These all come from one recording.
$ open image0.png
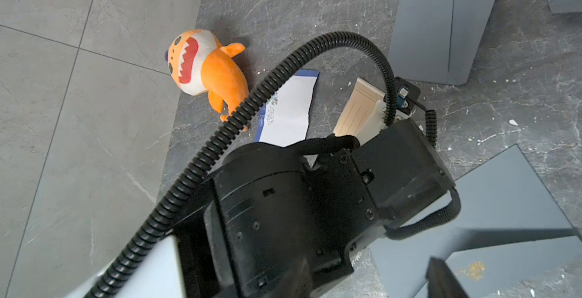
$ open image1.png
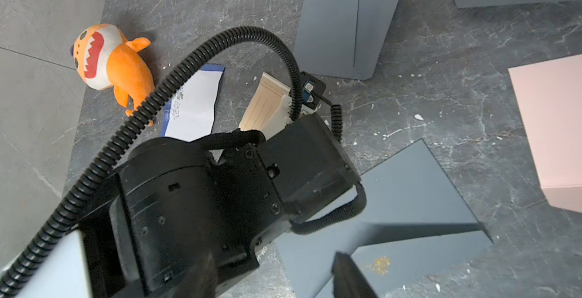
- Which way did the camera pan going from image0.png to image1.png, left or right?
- Right.
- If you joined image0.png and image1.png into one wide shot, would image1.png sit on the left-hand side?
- No.
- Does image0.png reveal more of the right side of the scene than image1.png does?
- No.
